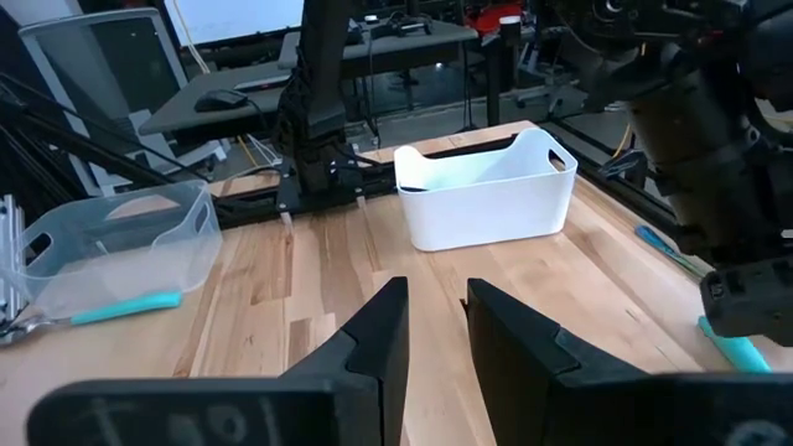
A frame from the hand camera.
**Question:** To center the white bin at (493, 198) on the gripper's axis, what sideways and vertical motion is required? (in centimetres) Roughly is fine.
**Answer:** right 8 cm, down 7 cm

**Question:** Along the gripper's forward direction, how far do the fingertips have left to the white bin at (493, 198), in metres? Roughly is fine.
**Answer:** roughly 0.31 m

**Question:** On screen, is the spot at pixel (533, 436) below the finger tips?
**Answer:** yes

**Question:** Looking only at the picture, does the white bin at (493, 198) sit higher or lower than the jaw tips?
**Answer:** higher

